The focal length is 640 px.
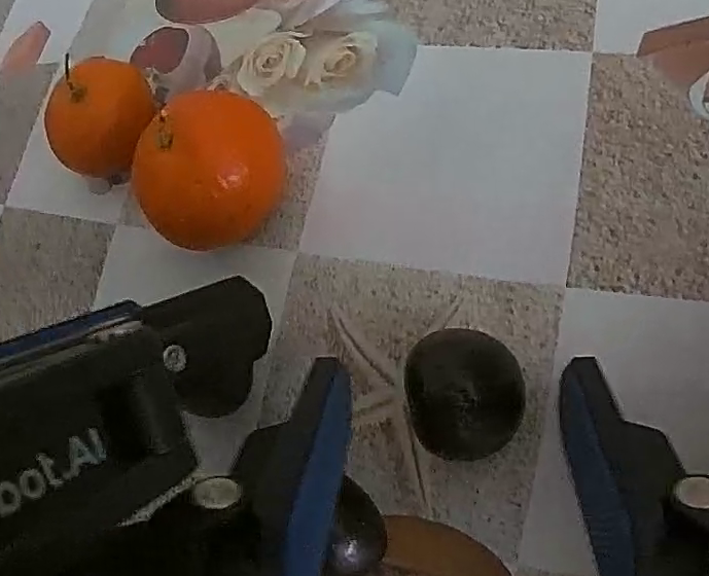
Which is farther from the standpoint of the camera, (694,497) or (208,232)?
(208,232)

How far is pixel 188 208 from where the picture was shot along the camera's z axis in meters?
0.14

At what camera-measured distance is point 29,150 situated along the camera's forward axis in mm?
218

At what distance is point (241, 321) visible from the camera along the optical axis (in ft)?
0.47

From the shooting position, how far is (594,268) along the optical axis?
132 millimetres

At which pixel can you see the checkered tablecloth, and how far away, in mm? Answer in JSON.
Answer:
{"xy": [483, 124], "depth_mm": 150}

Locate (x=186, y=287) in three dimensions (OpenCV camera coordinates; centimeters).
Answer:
(-4.7, 0.1, 17.1)

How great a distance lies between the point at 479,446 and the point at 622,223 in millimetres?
59

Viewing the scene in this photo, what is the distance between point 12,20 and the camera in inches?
10.02

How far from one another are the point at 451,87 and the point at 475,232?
4.1cm

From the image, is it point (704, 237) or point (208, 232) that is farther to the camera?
point (208, 232)

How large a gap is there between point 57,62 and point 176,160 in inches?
5.22

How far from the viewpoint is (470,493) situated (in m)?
0.13

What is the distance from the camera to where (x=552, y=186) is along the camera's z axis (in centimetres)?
14.0

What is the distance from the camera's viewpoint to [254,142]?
147 mm

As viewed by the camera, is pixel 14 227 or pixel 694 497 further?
pixel 14 227

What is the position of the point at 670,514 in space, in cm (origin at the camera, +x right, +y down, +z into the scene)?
(4.1, 3.2, 7.4)

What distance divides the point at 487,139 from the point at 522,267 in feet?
0.11
